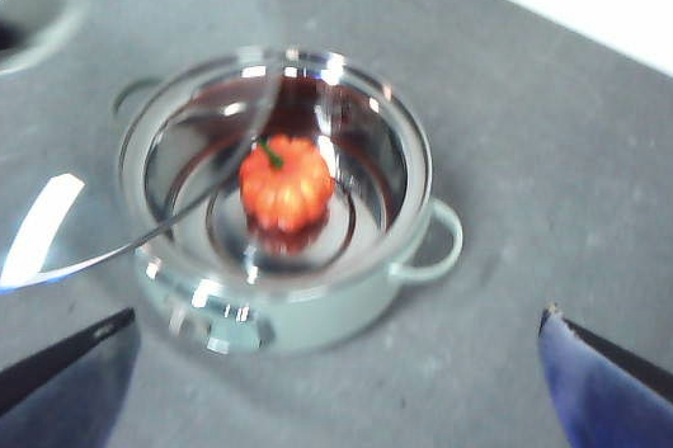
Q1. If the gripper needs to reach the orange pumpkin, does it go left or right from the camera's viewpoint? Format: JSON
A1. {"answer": "left"}

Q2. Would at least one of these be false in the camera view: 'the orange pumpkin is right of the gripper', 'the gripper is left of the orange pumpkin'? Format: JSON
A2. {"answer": "yes"}

